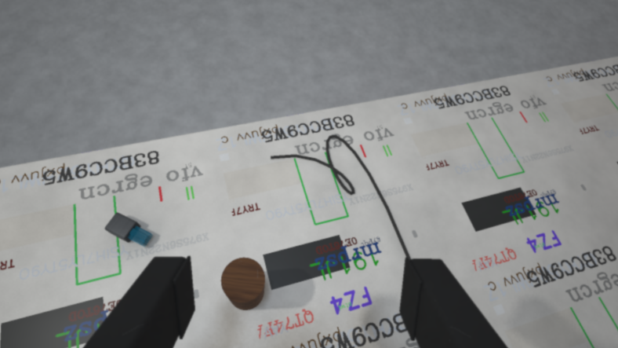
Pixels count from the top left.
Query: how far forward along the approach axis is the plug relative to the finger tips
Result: Roughly 15.1 cm.
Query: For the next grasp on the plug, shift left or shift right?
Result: Left.
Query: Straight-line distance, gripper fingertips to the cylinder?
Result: Roughly 11.5 cm.
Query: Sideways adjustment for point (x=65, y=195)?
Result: 20.8 cm to the left.
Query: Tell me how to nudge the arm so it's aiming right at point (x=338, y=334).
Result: 3.2 cm to the right; 12.9 cm down.
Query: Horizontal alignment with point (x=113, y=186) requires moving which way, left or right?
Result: Left.
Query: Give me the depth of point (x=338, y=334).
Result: Roughly 28.6 cm.
